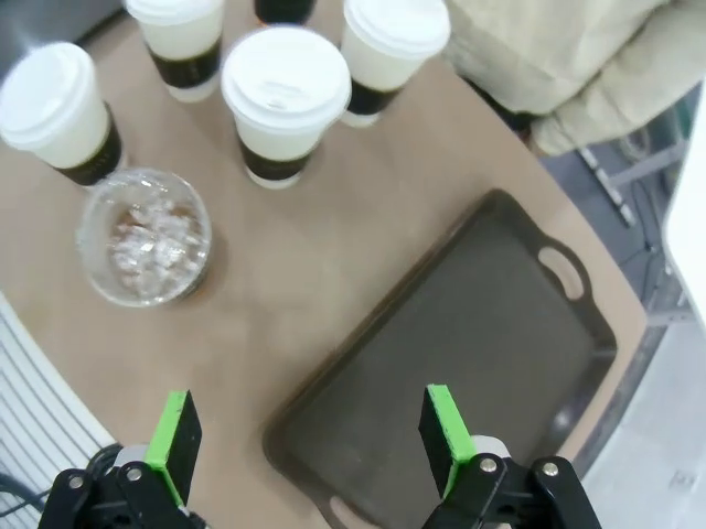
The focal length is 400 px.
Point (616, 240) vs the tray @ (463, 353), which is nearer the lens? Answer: Should be the tray @ (463, 353).
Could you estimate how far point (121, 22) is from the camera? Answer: The camera is 37.6 centimetres from point (121, 22).
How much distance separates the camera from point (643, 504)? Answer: 109.4 centimetres from the camera.
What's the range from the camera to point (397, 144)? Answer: Its depth is about 44.0 centimetres.
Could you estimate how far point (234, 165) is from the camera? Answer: Looks like 39.3 centimetres.
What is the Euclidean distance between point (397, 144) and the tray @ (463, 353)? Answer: Roughly 24.6 centimetres.
